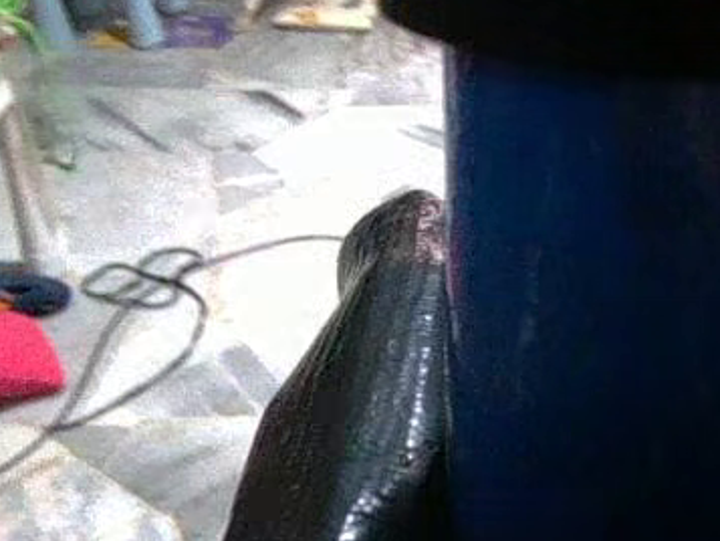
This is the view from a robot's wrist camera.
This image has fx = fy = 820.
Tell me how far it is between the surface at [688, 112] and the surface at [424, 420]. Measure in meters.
Roughly 0.029 m

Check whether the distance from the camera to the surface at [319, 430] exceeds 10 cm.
No

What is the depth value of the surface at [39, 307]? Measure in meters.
Roughly 1.339 m

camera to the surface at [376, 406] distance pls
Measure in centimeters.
Roughly 6.2 cm

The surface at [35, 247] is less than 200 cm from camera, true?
Yes

